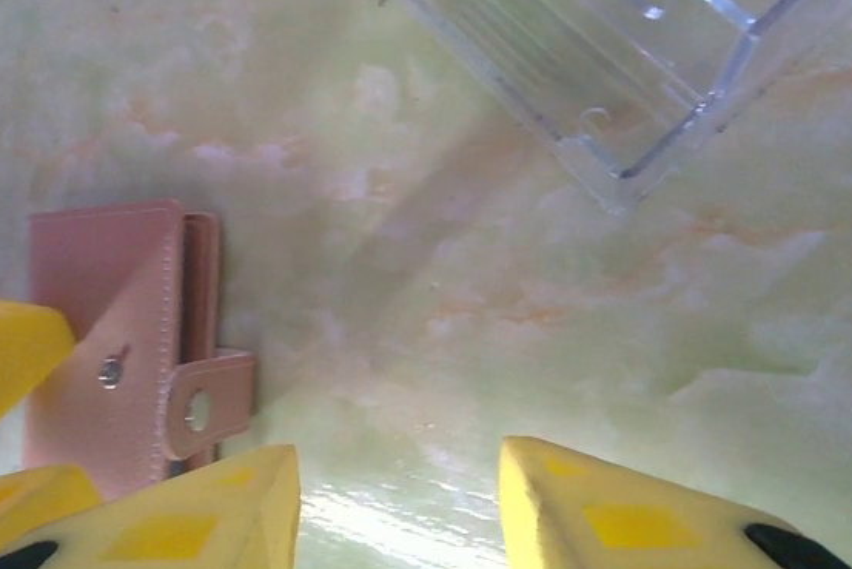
gripper advance to level with the card holder at 144,398	7 cm
the card holder at 144,398 L/R	Left
